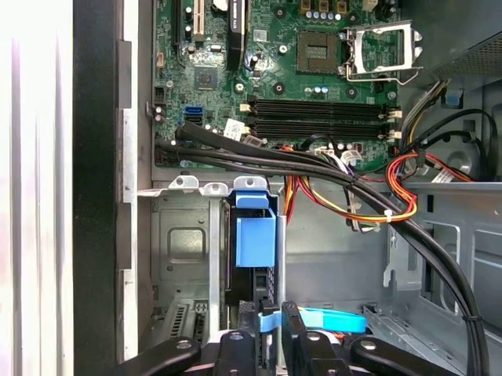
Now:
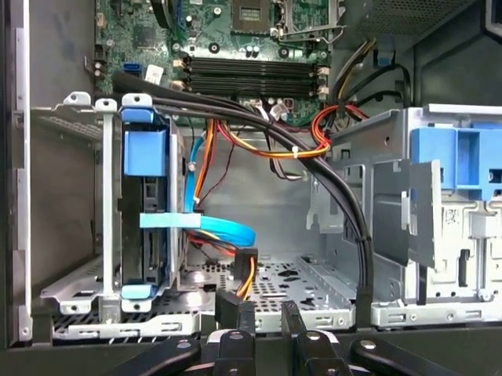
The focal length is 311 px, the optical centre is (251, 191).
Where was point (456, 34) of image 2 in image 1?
out of view
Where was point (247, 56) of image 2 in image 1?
[314, 97]
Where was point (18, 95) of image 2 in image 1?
[125, 185]
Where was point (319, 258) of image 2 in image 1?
[383, 306]
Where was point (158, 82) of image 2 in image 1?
[238, 138]
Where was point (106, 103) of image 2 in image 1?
[215, 187]
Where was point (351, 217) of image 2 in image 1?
[456, 292]
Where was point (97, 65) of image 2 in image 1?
[158, 109]
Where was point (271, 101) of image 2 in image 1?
[340, 146]
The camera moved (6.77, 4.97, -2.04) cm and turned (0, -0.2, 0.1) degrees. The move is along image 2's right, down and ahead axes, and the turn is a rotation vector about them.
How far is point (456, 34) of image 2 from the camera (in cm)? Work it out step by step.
In image 1: out of view, so can't triangulate
Estimated depth ≈ 29.3 cm
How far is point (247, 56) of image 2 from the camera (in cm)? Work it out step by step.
In image 1: (314, 97)
Lens distortion: small
Corrected for the turn = (314, 97) rotated by (0, 0.2, -0.1) degrees = (315, 97)
Disparity in x = 315 − 247 = 68 px
Pixels from centre = 315 − 251 = 64 px
Depth = (focal length × move right − pixels from centre × move ahead) / disparity = (311 × 6.77 − 64 × (-2.04)) / 68 = (2105.47 − (-130.56)) / 68 = 2236.03 / 68 = 32.9 cm
